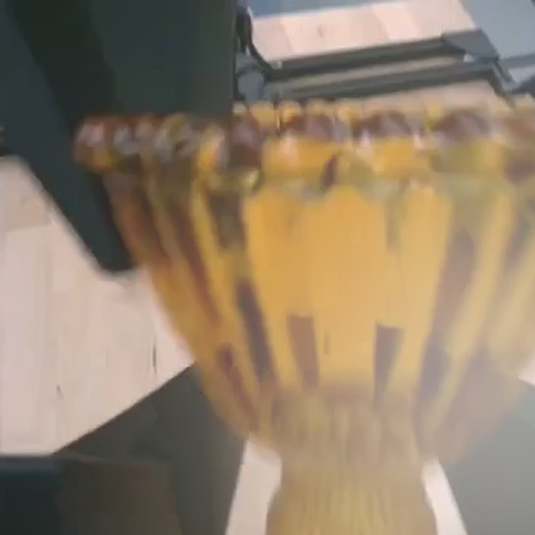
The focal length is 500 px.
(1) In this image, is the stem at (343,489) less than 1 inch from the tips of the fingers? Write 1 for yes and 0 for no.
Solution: 0
